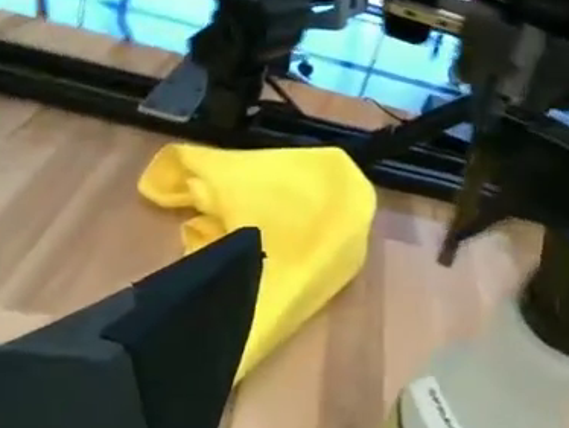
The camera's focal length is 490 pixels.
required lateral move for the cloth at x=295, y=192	Left
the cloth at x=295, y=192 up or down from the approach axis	Down
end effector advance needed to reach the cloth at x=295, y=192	11.1 in
